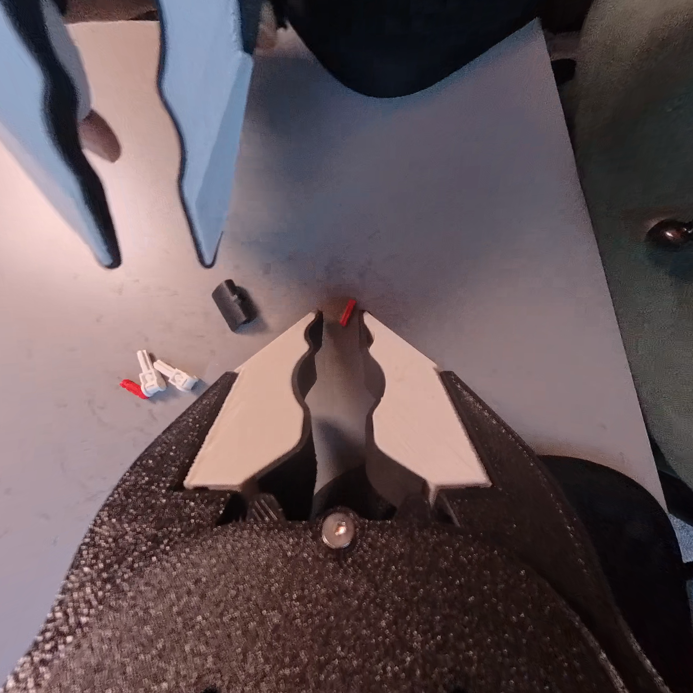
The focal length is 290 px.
For this image, determine the depth of pixel (x=415, y=135).
A) 17.2 centimeters B) 9.5 centimeters
Answer: A
For this image, determine the depth of pixel (x=24, y=596).
A) 5.0 centimeters B) 14.0 centimeters C) 8.4 centimeters D) 23.4 centimeters
Answer: B
For this image, determine the depth of pixel (x=227, y=389).
A) 14.8 centimeters B) 8.9 centimeters
Answer: B
For this image, determine the depth of pixel (x=462, y=425).
A) 13.9 centimeters B) 4.3 centimeters C) 7.8 centimeters
Answer: C
For this image, determine the depth of pixel (x=295, y=68).
A) 17.3 centimeters B) 26.5 centimeters
Answer: A
For this image, determine the depth of pixel (x=34, y=165).
A) 8.3 centimeters B) 4.8 centimeters
Answer: A
Camera distance of pixel (x=17, y=148)?
A) 11.7 centimeters B) 8.0 centimeters
Answer: B
Not the pixel distance, the real one: how far is pixel (x=227, y=389) from pixel (x=24, y=596)?
A) 16.9 centimeters B) 27.0 centimeters C) 6.6 centimeters D) 10.5 centimeters
Answer: A
